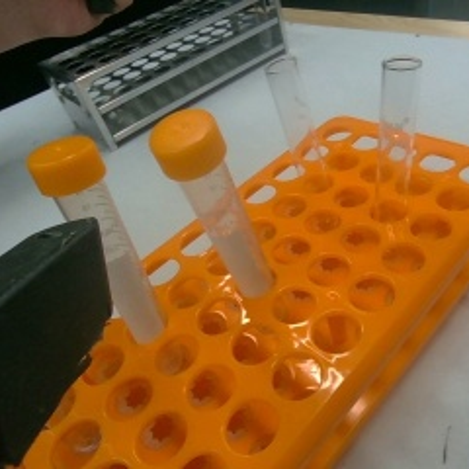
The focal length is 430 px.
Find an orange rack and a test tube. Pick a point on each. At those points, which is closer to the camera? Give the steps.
Orange rack: at (255, 389), depth ≈ 15.0 cm
Test tube: at (67, 169), depth ≈ 12.6 cm
Comparison: 12.6 < 15.0
Answer: test tube
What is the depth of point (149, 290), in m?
0.165
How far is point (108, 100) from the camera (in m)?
0.392
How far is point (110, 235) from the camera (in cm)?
14.5
